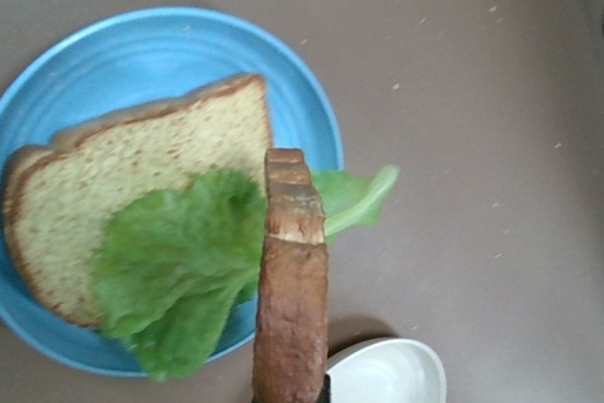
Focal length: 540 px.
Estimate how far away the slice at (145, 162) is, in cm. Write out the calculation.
Real size ≈ 14.6 cm
Endpoints: (20, 270), (250, 74)
Apparent size = √((250 - 20)² + (270 - 74)²) = 302 px
Distance from the camera = focal length · real size / apparent size = 540 · 14.6 / 302 = 26.1 cm
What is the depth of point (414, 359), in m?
0.463
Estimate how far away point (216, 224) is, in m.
0.271
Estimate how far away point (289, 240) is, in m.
0.142
